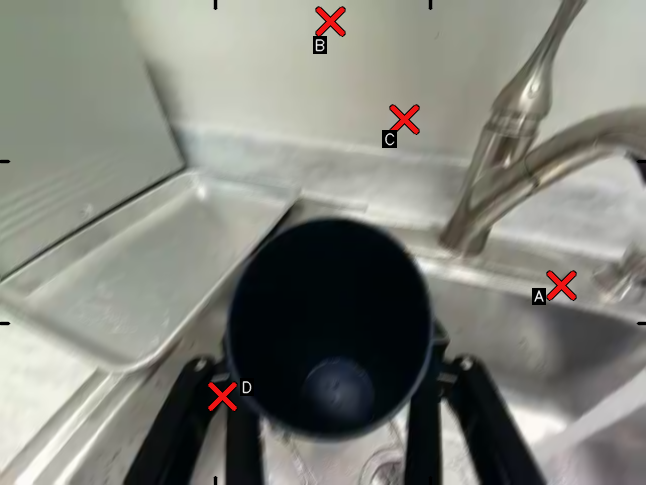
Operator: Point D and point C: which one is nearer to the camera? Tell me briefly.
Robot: Going with point D.
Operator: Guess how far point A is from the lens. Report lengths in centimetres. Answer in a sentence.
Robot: That's 29.1 centimeters.
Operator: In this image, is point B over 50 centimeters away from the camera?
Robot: No.
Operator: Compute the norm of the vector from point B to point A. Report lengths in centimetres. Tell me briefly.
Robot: approx 43.5 centimeters
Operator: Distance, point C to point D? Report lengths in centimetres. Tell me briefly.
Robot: roughly 37.8 centimeters
